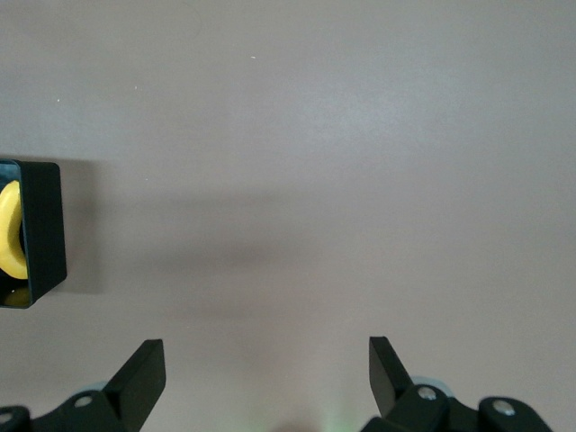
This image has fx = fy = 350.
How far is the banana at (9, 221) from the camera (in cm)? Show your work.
Actual span ~ 15.4 cm
Edge pixels: (6, 186), (14, 277)
Span in the image = sqrt((14 - 6)**2 + (277 - 186)**2) = 91 px
Depth = focal length * actual span / span in the image = 350 * 15.4 / 91 = 59.2 cm
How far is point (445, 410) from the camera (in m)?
0.10
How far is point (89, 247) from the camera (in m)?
0.65
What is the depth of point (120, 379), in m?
0.12
